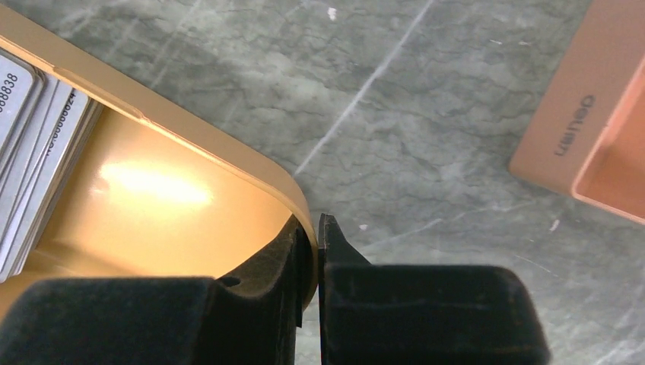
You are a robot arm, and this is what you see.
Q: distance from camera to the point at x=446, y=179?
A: 18.5 centimetres
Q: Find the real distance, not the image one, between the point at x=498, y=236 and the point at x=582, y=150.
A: 7.2 centimetres
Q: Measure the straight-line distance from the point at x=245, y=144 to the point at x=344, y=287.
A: 13.1 centimetres
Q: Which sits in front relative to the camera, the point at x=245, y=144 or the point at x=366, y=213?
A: The point at x=245, y=144
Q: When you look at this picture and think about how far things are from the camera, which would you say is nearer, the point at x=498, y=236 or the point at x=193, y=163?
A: The point at x=193, y=163
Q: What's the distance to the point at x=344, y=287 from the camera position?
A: 3.3 centimetres
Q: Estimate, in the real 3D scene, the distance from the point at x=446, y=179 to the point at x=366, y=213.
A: 5.0 centimetres
